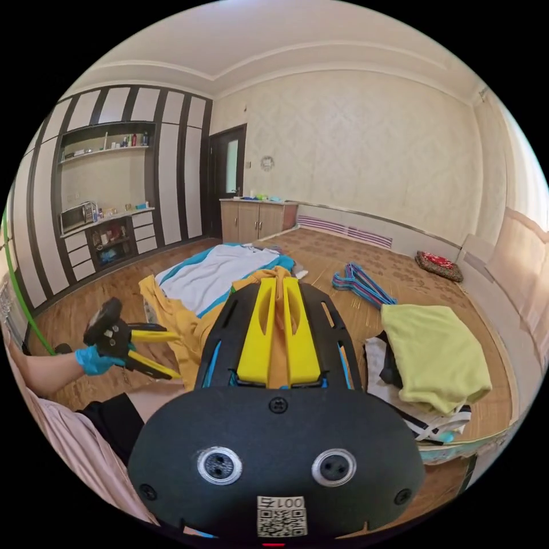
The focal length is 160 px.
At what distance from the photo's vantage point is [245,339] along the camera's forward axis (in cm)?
7.3

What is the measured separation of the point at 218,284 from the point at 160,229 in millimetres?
2849

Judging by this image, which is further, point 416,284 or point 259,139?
point 259,139

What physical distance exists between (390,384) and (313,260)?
1.04 m

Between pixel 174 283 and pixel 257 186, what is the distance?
247.8 cm

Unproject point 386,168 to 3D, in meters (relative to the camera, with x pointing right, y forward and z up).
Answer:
(1.462, 1.512, 1.443)

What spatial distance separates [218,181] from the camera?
2.96 m

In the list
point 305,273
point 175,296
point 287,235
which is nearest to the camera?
point 175,296

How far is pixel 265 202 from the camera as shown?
2.07m

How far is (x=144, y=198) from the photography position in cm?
235.4

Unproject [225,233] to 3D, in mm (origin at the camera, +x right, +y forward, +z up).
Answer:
(-865, 2655, 789)

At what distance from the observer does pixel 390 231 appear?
1.80 meters

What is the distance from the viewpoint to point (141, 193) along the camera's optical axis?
7.406 feet

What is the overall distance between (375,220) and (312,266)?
1.51 m

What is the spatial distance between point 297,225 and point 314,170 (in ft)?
2.84

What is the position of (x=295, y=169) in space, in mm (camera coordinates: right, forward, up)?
(313, 2130, 1665)

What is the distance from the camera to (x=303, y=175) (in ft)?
6.91

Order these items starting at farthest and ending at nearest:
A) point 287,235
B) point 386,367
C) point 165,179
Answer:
point 165,179
point 287,235
point 386,367

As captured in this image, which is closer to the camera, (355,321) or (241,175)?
(355,321)

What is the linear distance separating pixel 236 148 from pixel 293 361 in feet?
11.74

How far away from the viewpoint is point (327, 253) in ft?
4.68

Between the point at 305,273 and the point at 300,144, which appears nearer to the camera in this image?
the point at 305,273

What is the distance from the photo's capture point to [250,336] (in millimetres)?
74
